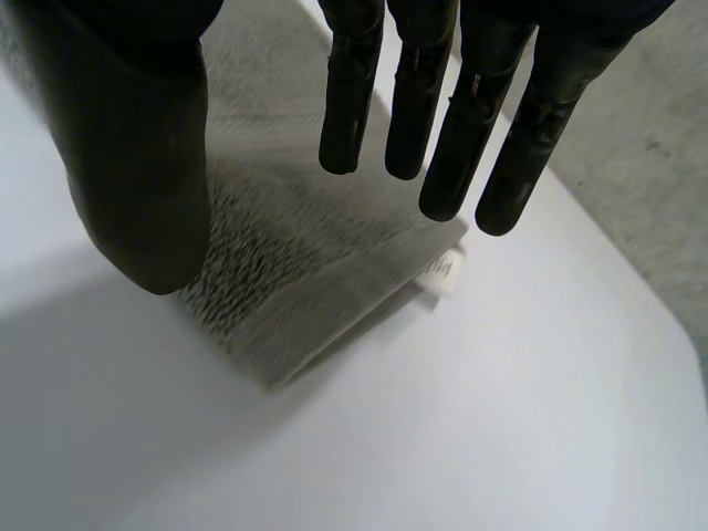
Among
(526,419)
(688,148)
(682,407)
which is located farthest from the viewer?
(688,148)

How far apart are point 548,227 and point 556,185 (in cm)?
17.3

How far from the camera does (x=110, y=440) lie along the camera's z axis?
114 millimetres

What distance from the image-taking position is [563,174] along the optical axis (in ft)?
1.929

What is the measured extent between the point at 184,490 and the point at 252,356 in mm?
45

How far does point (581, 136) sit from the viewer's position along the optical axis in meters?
0.563

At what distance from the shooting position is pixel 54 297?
0.124 meters

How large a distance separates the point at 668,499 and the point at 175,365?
0.329 m

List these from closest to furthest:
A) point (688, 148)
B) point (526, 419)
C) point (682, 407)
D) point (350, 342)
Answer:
point (350, 342), point (526, 419), point (682, 407), point (688, 148)

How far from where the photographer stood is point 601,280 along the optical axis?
0.445 metres

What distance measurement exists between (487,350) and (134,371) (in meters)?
0.179

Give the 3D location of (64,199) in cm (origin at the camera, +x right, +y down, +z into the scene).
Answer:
(-9.2, -2.0, 13.9)

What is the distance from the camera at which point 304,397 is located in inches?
6.07

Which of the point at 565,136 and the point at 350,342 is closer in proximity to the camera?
the point at 350,342

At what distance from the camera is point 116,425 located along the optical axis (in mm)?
116

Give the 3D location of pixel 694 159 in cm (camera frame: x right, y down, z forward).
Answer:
(40.5, -12.0, 50.8)

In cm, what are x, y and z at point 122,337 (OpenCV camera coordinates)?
(-6.8, 2.3, 12.9)

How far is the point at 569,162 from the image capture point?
581 millimetres

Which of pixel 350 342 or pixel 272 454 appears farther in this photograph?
pixel 350 342

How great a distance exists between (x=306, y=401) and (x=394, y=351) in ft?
0.179

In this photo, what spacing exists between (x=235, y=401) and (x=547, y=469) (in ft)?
0.550

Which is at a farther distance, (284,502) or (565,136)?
(565,136)

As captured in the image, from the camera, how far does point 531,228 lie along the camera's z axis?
1.289 ft
